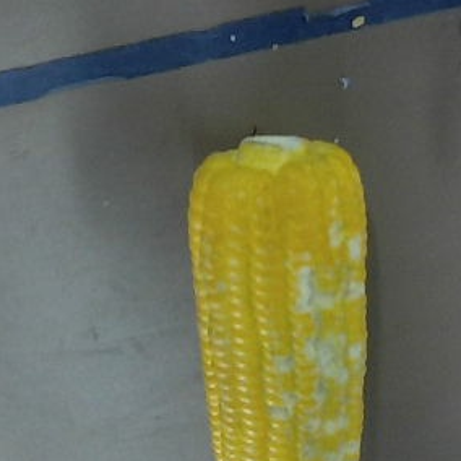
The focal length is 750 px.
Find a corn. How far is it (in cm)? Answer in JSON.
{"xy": [278, 218], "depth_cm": 19.8}
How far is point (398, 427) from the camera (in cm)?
27.5
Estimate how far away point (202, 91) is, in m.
0.226
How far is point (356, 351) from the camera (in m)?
0.218
